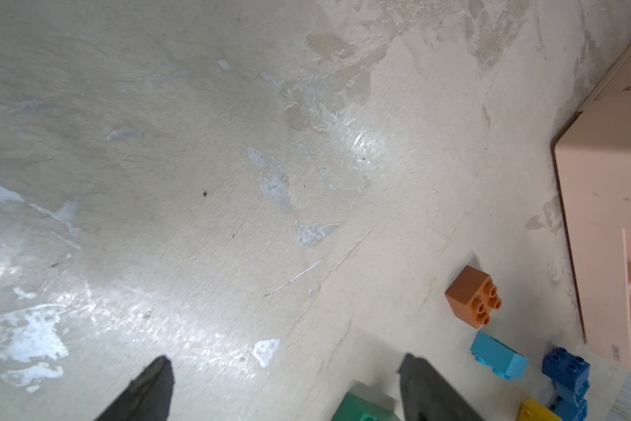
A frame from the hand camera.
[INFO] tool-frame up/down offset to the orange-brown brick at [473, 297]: 8 centimetres down
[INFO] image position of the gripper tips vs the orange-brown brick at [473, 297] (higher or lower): Lower
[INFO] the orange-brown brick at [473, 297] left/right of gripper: Right
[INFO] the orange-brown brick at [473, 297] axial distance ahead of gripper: 11 centimetres
